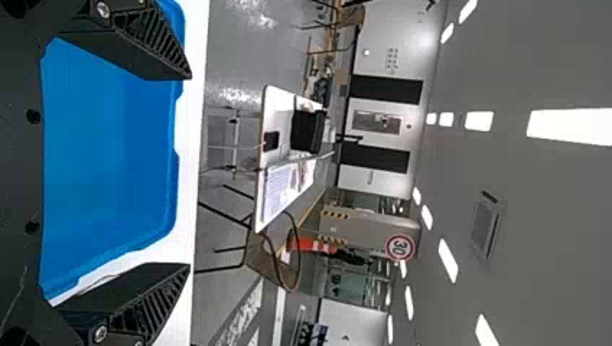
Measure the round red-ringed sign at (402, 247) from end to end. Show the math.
Actual span ≈ 44.2 cm
Edges: (386, 247), (414, 247)
Span in the image = 414 − 386 = 28 px
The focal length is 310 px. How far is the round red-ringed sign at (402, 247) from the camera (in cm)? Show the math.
Distance from the camera = focal length × actual span ÷ span in the image = 310 × 44.2 ÷ 28 = 489.4 cm
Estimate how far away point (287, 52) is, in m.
3.69
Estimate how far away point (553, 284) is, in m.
2.56
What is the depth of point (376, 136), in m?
9.70
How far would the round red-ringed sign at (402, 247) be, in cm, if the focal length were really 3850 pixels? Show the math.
Distance from the camera = focal length × actual span ÷ span in the image = 3850 × 44.2 ÷ 28 = 6077.5 cm
